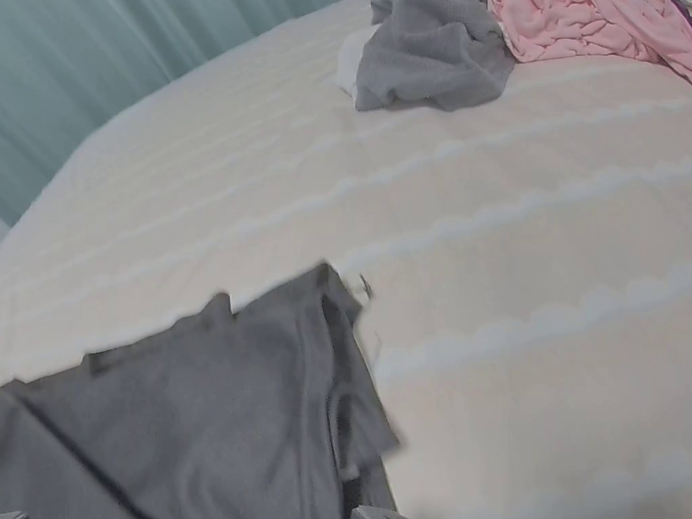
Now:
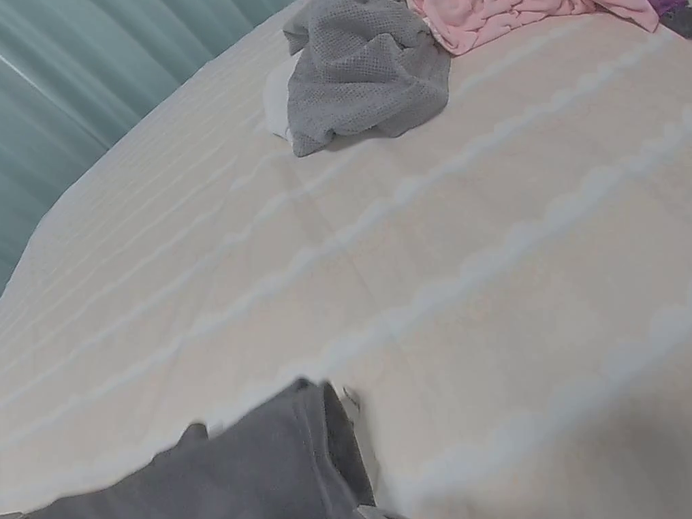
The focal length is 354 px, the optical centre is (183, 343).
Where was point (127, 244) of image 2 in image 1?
[179, 161]
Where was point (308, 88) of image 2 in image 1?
[381, 53]
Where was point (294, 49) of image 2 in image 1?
[376, 20]
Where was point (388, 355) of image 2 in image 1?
[402, 263]
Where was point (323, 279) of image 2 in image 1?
[358, 203]
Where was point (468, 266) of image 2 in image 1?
[483, 212]
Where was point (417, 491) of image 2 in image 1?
[408, 365]
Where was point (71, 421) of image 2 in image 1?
[96, 299]
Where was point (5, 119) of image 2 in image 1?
[73, 32]
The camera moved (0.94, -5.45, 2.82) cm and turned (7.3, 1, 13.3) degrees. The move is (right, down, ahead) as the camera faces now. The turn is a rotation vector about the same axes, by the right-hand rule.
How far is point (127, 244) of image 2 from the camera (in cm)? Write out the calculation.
In image 1: (179, 161)
Lens distortion: too large to triangulate
Depth ~ 47.0 cm
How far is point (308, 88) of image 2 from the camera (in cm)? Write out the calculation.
In image 1: (381, 53)
Lens distortion: too large to triangulate
Depth ~ 25.9 cm
